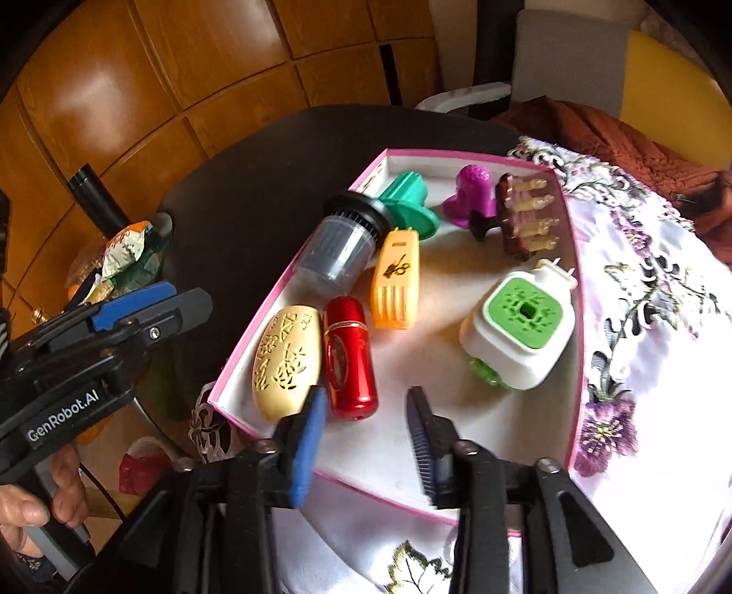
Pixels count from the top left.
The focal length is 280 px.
Prompt: Before I do anything, I need to know how wide the shiny red cylinder is. Measure in mm. Roughly is fine. Leave out the unit.
Response: 25

Prompt: How much distance separates the camera from the shiny red cylinder in mm? Roughly is fine. Leave out the unit.
Response: 139

